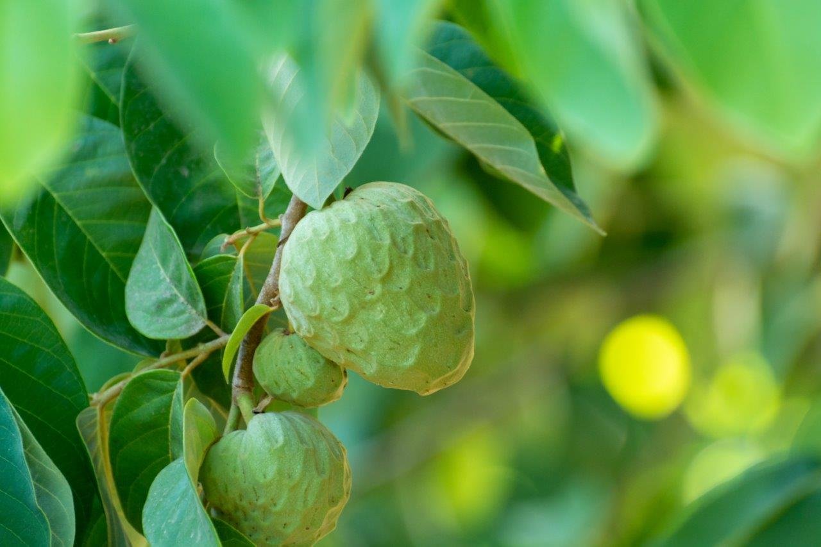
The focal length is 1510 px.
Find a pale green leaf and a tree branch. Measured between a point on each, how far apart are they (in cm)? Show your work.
Pale green leaf: pixel (483, 129), depth ≈ 67.7 cm
Tree branch: pixel (265, 299), depth ≈ 66.1 cm
Gap in the image plane ≈ 12.3 cm
Depth gap = 67.7 - 66.1 = 1.6 cm
Total distance = √(gap in the image plane² + depth gap²) = √(12.3² + 1.6²) = 12.4 cm
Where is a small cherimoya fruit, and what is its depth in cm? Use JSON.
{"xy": [381, 289], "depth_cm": 62.3}
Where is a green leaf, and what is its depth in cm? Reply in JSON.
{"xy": [179, 171], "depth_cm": 70.2}
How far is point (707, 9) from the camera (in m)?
0.44
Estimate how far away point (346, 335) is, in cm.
62.7
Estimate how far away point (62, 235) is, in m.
0.71
